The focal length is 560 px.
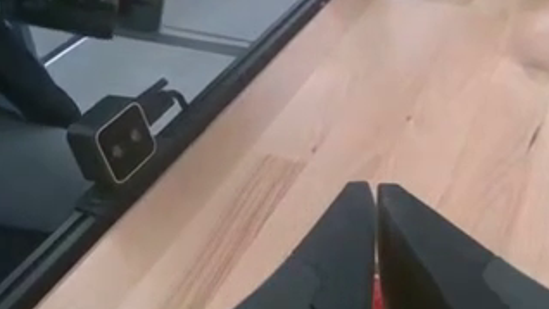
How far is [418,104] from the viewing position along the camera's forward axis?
430 millimetres

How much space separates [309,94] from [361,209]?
1.230 ft

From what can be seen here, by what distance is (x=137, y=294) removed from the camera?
0.333 metres

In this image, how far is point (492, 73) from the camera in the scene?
1.472 ft

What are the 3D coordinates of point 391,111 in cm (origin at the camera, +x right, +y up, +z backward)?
(9.1, 3.4, -43.0)

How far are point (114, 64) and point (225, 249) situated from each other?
201.2cm

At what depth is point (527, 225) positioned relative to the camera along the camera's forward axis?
325 mm

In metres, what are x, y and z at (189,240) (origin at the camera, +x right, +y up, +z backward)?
(-0.053, -0.054, -0.359)

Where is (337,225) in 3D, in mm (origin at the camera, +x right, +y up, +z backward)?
(10, -11, -86)

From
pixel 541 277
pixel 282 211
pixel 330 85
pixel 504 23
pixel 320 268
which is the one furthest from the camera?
pixel 504 23

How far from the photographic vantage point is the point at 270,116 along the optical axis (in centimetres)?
44.7

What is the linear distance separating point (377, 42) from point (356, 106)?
0.335 feet

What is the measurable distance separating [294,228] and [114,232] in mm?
118

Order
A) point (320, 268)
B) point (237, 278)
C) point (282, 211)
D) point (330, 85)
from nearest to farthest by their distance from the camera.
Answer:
point (320, 268)
point (237, 278)
point (282, 211)
point (330, 85)

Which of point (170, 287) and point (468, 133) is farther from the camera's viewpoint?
point (468, 133)

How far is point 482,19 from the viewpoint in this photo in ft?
1.701

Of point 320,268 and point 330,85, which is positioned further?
point 330,85

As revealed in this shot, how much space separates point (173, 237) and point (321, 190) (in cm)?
10.0

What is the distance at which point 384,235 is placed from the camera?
92 mm

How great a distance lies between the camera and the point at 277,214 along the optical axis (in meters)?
0.364

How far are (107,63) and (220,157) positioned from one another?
1.968 metres

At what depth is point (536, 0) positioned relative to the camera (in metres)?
0.530
